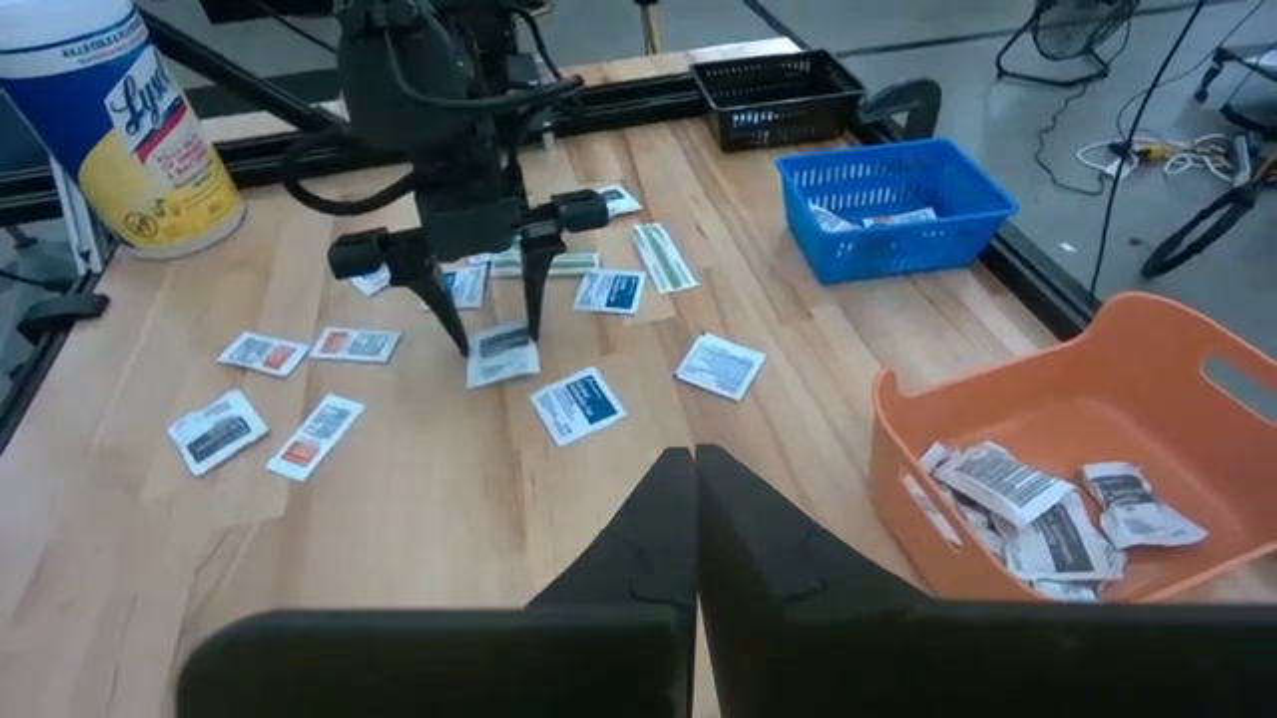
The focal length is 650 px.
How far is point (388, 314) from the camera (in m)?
0.50
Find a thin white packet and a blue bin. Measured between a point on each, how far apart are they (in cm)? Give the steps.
Thin white packet: at (1142, 521), depth ≈ 33.9 cm
Blue bin: at (898, 178), depth ≈ 55.2 cm
Difference across the image ≈ 24.6 cm
Depth difference = 55.2 - 33.9 = 21.3 cm
Total distance = √(difference across the image² + depth difference²) = √(24.6² + 21.3²) = 32.5 cm
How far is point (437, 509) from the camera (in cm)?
38.0
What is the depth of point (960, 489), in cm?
35.5
